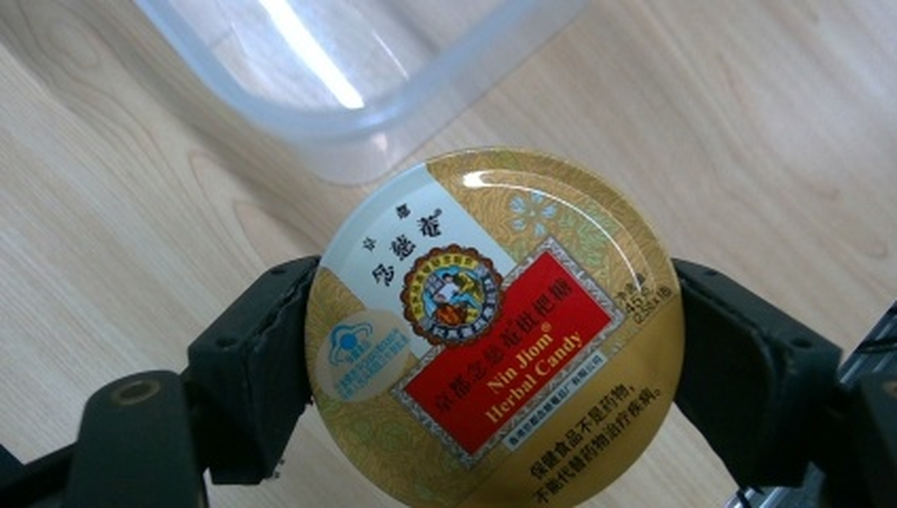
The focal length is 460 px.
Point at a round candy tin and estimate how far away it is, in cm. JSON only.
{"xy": [493, 327], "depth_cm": 7.5}
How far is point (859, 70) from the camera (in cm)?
24.7
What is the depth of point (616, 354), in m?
0.076
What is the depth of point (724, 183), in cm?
23.3
